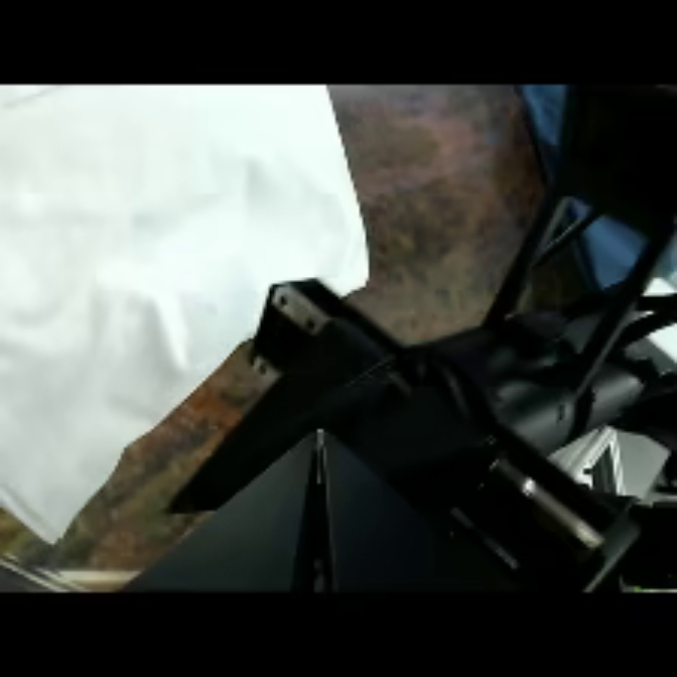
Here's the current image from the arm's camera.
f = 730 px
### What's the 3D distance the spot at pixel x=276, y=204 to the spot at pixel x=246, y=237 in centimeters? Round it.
4

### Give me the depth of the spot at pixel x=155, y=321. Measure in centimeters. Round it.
42

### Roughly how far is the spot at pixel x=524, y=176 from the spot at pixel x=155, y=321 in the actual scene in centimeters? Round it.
49

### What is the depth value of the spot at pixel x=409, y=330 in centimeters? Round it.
62

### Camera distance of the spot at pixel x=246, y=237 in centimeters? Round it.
47

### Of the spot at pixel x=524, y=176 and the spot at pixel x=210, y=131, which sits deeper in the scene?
spot at pixel x=524, y=176

